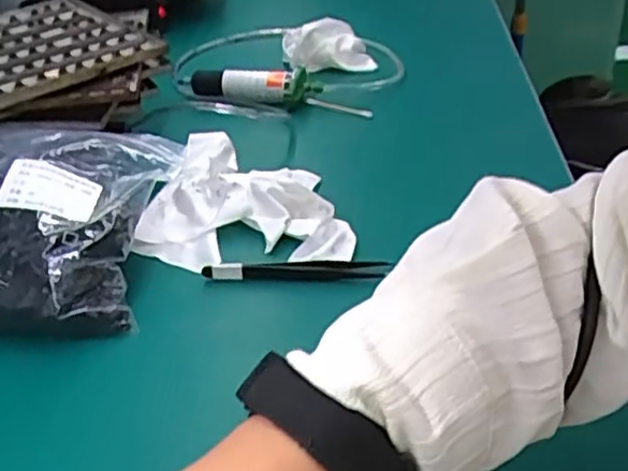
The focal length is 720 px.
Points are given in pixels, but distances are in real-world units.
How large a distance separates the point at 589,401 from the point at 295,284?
222 millimetres

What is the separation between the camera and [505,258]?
0.825ft

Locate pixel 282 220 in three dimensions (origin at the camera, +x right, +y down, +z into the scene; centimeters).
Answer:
(-2.2, -1.0, 49.8)

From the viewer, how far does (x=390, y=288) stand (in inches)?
10.72

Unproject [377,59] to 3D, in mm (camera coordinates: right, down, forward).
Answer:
(65, -181, 742)

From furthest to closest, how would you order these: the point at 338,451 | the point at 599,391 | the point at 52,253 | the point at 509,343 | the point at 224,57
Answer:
the point at 224,57
the point at 52,253
the point at 599,391
the point at 509,343
the point at 338,451

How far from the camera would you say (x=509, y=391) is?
24.8 cm

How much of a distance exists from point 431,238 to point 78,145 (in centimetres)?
29.8

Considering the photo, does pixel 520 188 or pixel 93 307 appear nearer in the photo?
pixel 520 188

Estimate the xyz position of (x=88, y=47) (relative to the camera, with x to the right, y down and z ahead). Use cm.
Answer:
(-18.1, -15.1, 56.9)

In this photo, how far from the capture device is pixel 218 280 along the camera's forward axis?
469 millimetres

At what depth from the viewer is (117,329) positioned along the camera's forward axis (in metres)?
0.433

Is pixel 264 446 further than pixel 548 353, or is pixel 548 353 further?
pixel 548 353

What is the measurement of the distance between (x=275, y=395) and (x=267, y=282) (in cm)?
23.2

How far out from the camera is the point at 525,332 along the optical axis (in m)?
0.248

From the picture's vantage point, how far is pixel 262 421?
0.762 feet

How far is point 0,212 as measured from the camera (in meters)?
0.439

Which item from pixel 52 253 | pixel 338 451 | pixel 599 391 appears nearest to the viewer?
pixel 338 451

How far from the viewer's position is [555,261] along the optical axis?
0.854 feet

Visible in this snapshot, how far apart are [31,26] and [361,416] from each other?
524 mm

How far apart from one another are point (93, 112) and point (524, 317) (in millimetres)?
370

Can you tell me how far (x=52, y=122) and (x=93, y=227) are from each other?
0.345 ft

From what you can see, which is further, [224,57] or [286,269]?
[224,57]
